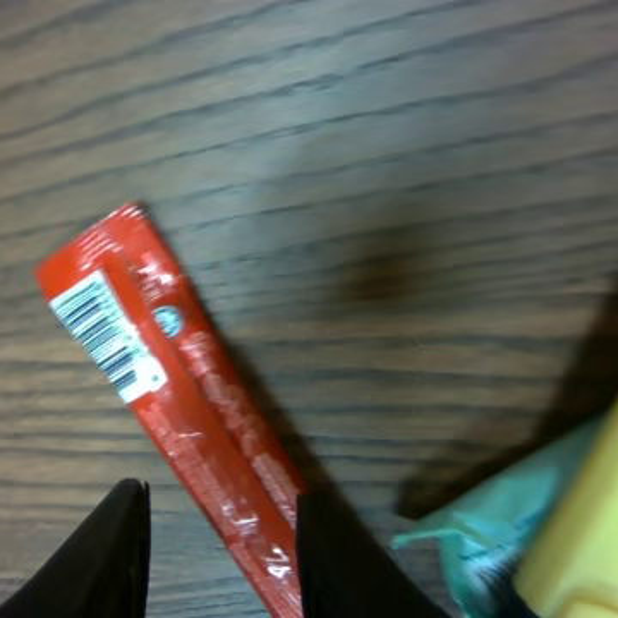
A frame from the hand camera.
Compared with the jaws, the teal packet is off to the right.
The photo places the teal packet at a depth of 12.2 cm.
